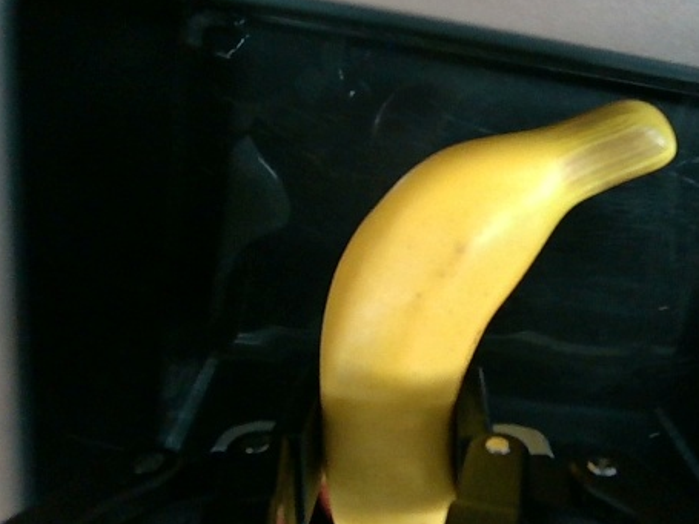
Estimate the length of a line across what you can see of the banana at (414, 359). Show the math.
Real span ≈ 10.4 cm
Endpoints: (330, 501), (557, 123)
Apparent span = √((557 − 330)² + (501 − 123)²) = 441 px
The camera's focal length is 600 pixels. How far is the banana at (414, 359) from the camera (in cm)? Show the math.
Distance = focal length × real span ÷ apparent span = 600 × 10.4 ÷ 441 = 14.1 cm
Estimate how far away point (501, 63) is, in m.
0.245
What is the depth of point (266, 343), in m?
0.280
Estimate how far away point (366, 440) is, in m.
0.134
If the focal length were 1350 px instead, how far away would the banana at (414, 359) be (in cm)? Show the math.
Distance = focal length × real span ÷ apparent span = 1350 × 10.4 ÷ 441 = 31.8 cm
